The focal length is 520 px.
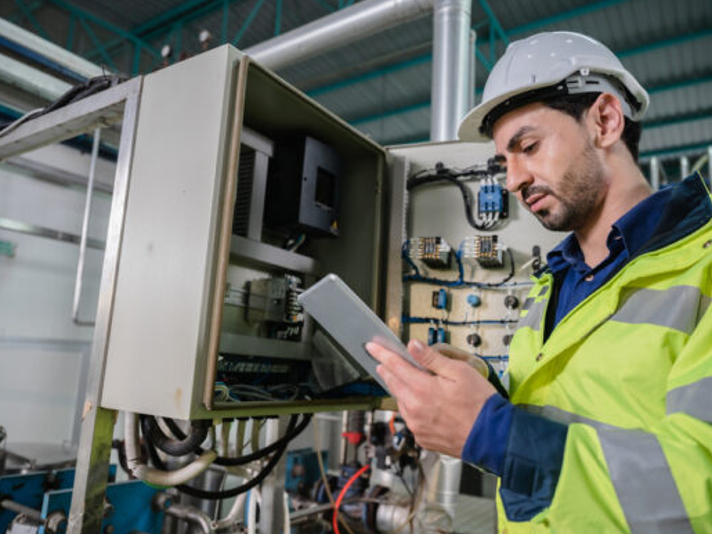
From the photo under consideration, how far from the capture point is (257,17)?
430cm

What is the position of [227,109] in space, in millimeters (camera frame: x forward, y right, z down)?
(1070, -266, -324)

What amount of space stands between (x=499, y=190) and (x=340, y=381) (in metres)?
0.76

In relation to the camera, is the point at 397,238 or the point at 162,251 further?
the point at 397,238

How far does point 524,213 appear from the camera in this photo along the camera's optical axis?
5.26 feet

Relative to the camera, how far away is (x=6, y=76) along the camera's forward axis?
2.27 metres

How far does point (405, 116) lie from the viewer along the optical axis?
5.76 m

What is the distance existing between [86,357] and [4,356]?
51 centimetres

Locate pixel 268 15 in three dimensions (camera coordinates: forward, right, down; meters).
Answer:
(4.28, -0.72, -2.06)

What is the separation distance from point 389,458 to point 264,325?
861 mm

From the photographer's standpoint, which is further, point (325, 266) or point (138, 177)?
point (325, 266)

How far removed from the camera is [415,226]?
1748mm

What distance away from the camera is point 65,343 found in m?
3.52

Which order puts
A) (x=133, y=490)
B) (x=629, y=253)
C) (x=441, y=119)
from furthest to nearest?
(x=441, y=119) → (x=133, y=490) → (x=629, y=253)

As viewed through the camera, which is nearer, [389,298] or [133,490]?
[133,490]

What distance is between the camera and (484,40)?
4.24 m

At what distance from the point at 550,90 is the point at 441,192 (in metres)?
0.84

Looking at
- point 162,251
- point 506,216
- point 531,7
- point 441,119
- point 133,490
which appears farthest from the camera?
point 531,7

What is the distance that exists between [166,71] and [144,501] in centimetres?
108

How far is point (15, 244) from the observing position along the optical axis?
3301 millimetres

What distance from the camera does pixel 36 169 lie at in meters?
3.24

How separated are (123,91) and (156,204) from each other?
0.34 m

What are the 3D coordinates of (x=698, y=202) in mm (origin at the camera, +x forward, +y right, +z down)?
(725, 471, -88)
